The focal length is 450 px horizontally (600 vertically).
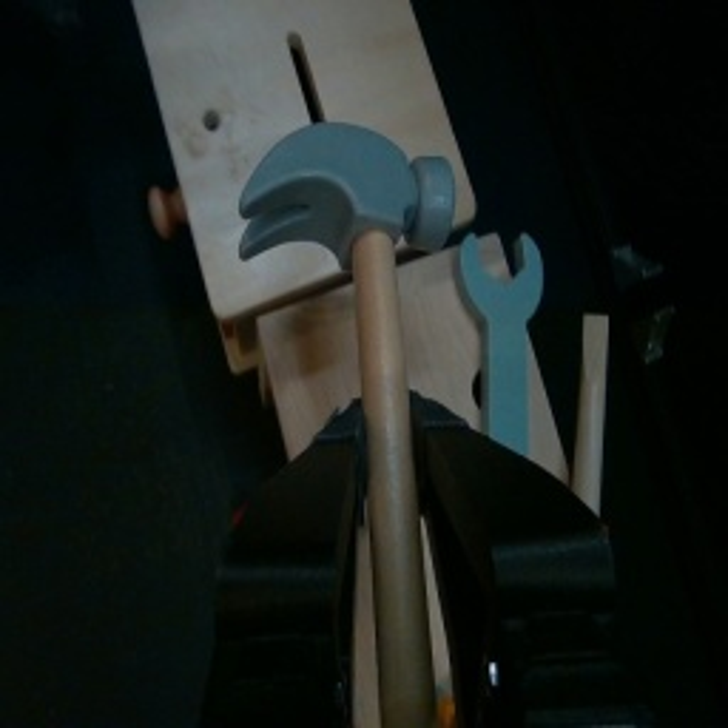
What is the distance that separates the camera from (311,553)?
73mm

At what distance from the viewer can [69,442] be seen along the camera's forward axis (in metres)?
0.309

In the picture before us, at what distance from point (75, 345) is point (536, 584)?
1.141 feet

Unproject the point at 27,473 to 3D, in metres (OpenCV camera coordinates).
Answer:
(-0.228, 0.055, 0.300)

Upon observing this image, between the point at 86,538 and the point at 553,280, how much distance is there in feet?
1.318

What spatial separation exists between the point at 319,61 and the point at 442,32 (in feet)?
0.813

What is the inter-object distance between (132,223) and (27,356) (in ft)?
0.340

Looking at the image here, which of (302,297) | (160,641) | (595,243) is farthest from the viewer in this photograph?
(595,243)

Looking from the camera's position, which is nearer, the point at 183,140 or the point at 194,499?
the point at 183,140

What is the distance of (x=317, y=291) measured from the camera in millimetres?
227

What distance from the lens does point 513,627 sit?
7.1 centimetres

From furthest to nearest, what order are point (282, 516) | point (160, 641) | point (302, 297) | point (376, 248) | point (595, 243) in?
point (595, 243) → point (160, 641) → point (302, 297) → point (376, 248) → point (282, 516)

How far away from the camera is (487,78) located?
0.439 metres

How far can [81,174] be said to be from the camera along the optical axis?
348 millimetres

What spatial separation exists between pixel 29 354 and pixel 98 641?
15.8 centimetres

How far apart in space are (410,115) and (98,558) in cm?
29.3

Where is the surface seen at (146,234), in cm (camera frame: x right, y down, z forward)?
(-17.0, -7.7, 34.8)

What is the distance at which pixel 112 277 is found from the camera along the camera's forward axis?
1.105 feet

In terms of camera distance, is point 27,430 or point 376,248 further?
point 27,430

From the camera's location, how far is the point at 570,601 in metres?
0.071

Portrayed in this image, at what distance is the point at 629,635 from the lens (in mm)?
350

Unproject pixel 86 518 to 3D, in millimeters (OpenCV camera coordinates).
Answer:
(-188, 78, 301)

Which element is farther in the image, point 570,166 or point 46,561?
point 570,166
